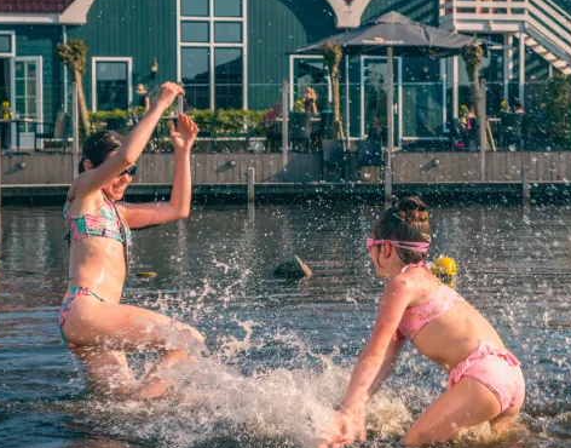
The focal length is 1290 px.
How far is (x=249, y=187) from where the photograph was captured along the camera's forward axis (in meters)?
26.4

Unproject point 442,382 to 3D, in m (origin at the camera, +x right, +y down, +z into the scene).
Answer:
(1.04, 1.04, 8.54)

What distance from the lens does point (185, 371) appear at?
7568 millimetres

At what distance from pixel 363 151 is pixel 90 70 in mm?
9595

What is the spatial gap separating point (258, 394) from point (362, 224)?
14454 mm

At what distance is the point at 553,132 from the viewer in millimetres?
28152

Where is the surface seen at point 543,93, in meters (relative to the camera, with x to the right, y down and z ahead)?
(5.70, -2.87, 28.44)

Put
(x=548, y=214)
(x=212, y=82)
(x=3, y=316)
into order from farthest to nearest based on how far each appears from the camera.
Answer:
(x=212, y=82)
(x=548, y=214)
(x=3, y=316)

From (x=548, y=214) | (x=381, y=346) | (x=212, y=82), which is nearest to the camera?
(x=381, y=346)

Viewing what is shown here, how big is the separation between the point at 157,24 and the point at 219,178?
8706 millimetres

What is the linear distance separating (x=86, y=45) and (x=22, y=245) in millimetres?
15883

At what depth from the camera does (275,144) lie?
28.0 m

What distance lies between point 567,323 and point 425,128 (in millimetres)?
18146

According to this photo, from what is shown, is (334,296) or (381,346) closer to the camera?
(381,346)

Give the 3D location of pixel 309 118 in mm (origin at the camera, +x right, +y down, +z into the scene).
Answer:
(514, -2305, 28028)

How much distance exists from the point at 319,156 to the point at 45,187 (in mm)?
5834

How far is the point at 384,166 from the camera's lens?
2749 centimetres

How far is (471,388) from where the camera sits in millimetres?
6423

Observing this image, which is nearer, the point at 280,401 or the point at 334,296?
the point at 280,401

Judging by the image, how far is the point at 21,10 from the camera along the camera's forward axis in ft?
110

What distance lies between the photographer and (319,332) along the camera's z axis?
1045 cm

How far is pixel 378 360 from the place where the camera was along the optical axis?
6.34 m

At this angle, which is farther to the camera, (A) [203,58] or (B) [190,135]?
(A) [203,58]
